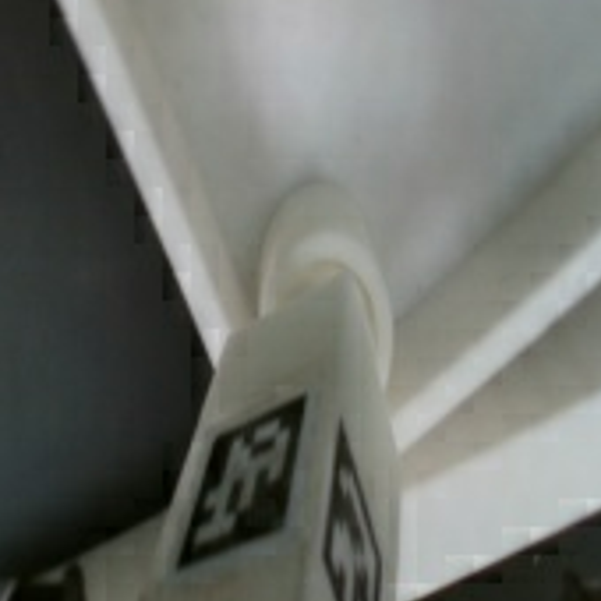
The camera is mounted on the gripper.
### Which is farther away in this picture, pixel column 199, row 273 or pixel column 259, row 578?
pixel column 199, row 273

### Which is farther away in this picture, pixel column 372, row 475 or pixel column 542, row 341?
pixel column 542, row 341

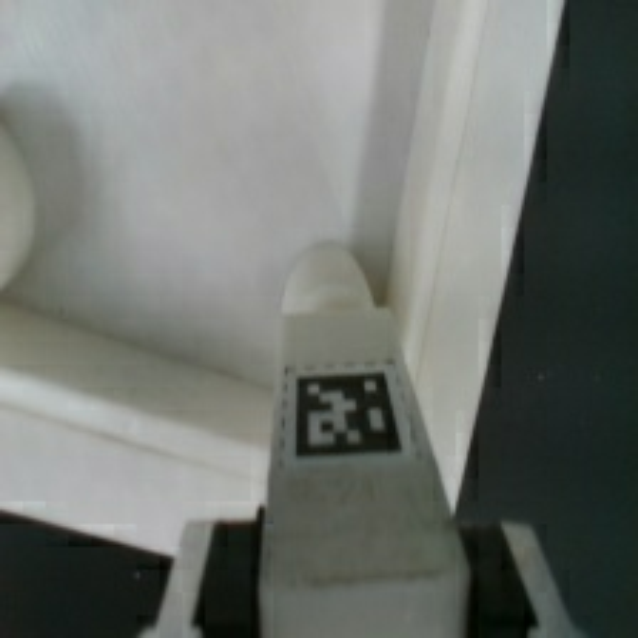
### Which is farther away in this picture, pixel column 608, row 562 or pixel column 229, row 272?
pixel column 608, row 562

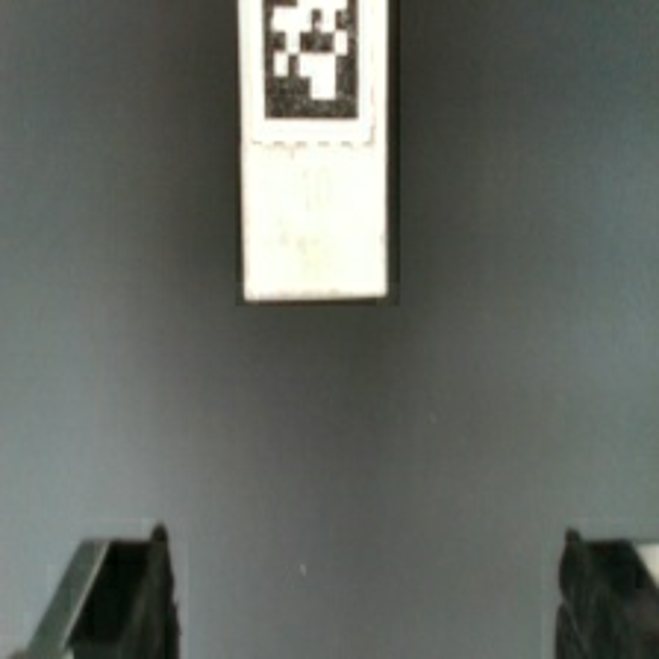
### Which is farther away in this picture, the leg at column 313, row 148 or pixel column 636, row 86?
pixel column 636, row 86

